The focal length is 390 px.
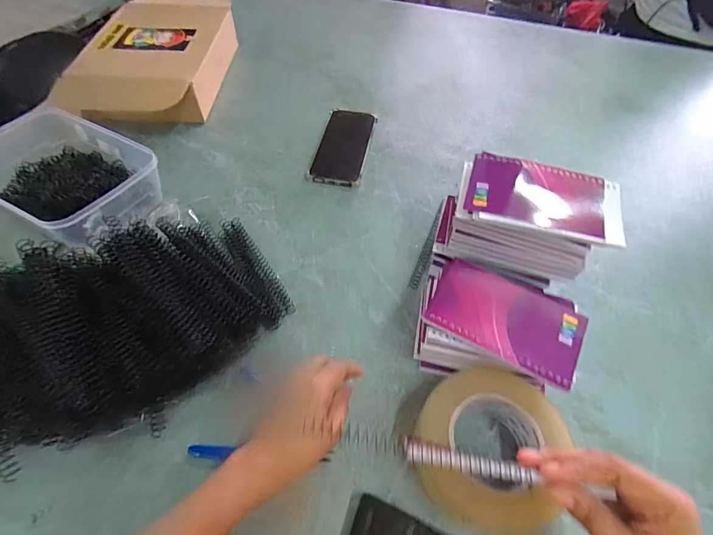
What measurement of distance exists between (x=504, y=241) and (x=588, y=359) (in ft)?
0.571

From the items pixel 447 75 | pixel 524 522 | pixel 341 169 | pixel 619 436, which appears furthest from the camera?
pixel 447 75

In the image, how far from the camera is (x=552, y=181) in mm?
392

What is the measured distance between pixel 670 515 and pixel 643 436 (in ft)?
0.653

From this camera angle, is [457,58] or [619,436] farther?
[457,58]

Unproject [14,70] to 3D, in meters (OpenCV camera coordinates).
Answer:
(-0.882, -0.510, 1.011)

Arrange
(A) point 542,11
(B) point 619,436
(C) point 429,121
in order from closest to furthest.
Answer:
(B) point 619,436 < (C) point 429,121 < (A) point 542,11

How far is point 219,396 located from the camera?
0.405 m

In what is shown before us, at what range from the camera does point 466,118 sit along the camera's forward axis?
27.42 inches

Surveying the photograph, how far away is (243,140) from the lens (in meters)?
0.662

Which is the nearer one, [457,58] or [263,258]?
[263,258]

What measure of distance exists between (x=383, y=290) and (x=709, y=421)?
0.358 metres

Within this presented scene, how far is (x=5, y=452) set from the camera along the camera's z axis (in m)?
0.321

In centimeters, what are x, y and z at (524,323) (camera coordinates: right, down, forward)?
(15.3, 5.1, 35.6)

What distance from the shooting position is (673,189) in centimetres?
58.3

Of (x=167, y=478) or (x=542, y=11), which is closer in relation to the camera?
(x=167, y=478)

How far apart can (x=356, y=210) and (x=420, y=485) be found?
0.352 metres

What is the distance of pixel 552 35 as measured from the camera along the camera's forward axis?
0.859 meters

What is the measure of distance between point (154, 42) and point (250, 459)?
0.750 metres

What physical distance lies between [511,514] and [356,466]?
142mm

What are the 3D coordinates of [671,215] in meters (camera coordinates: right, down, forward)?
(0.447, -0.074, 0.556)

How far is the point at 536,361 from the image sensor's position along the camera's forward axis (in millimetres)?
335

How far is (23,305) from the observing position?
351mm
